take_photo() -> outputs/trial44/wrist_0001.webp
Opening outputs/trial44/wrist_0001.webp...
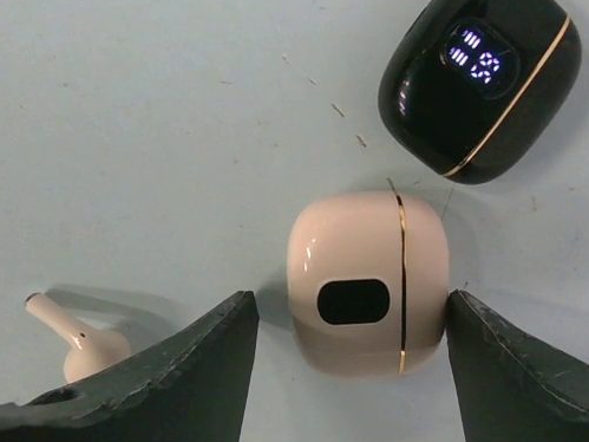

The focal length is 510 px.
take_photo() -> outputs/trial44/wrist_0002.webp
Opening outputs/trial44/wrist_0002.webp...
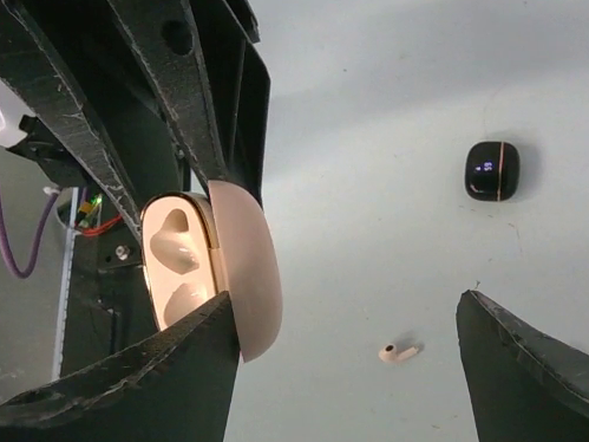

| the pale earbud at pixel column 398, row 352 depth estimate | 42.3 cm |
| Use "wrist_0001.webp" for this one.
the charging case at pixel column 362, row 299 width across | 4.3 cm |
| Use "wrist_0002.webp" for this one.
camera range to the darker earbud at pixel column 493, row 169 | 42.3 cm |
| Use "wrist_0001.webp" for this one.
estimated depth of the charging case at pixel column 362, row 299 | 13.3 cm |
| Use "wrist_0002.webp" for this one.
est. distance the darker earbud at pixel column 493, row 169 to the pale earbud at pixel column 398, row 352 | 17.2 cm |
